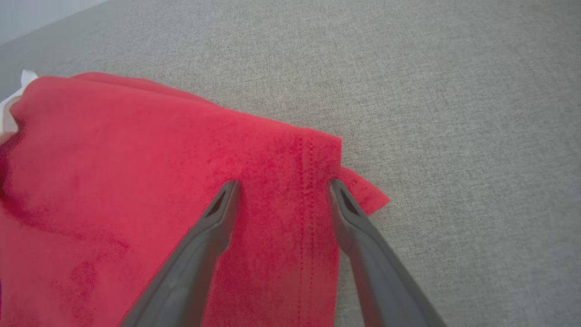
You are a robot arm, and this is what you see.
Need the farther of the point at (470, 234) and the point at (176, 262) from the camera. The point at (470, 234)
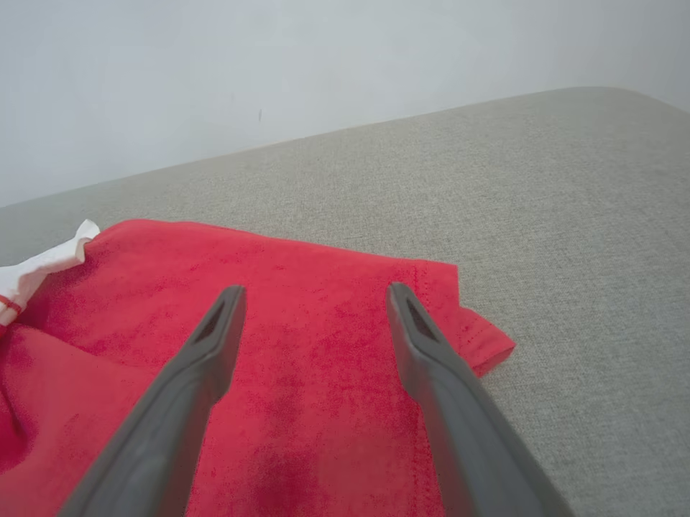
Need the farther of the point at (461, 56) and the point at (655, 479) from the camera. The point at (461, 56)
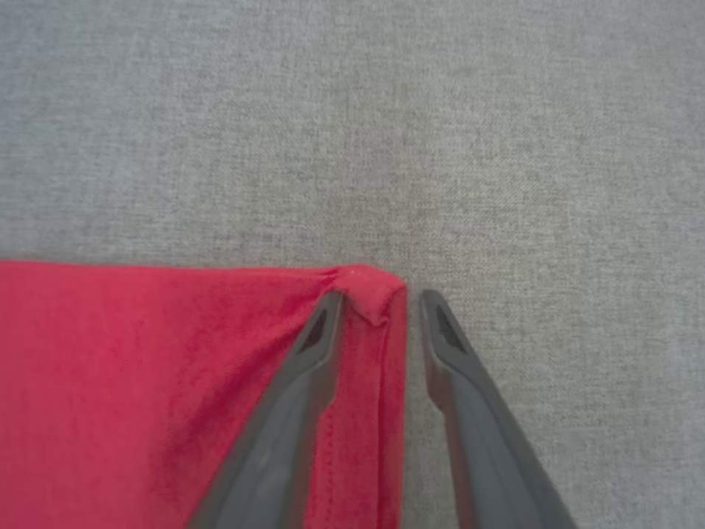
Need the farther of the point at (156, 455) and the point at (159, 61) from the camera. The point at (159, 61)
